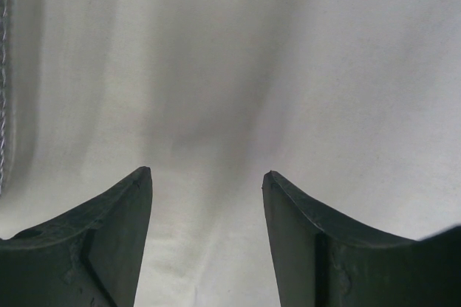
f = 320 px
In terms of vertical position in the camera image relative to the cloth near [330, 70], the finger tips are further down.
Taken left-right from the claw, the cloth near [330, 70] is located 6.0 cm right.
